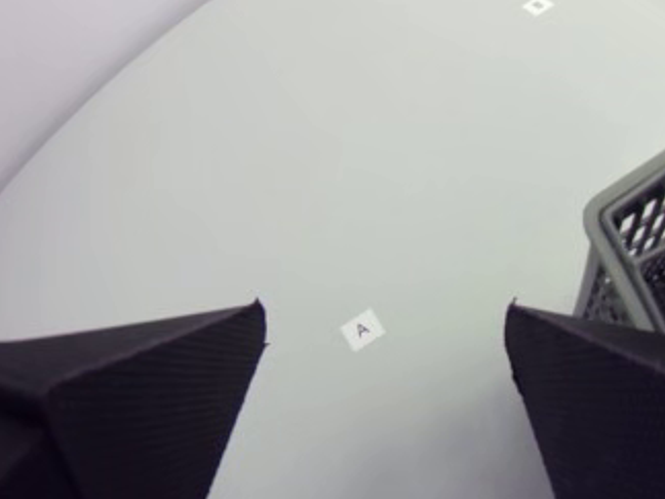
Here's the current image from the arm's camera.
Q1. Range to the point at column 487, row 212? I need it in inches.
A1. Looks like 8.7 in.

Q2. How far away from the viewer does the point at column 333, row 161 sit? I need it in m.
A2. Estimated at 0.271 m.

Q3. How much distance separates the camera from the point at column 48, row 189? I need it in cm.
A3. The camera is 40.1 cm from the point at column 48, row 189.

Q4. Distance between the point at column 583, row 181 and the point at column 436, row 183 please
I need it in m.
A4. I'd say 0.077 m.

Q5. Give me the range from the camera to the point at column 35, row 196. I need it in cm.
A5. Depth: 40.9 cm.

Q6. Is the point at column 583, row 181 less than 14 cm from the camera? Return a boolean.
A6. False

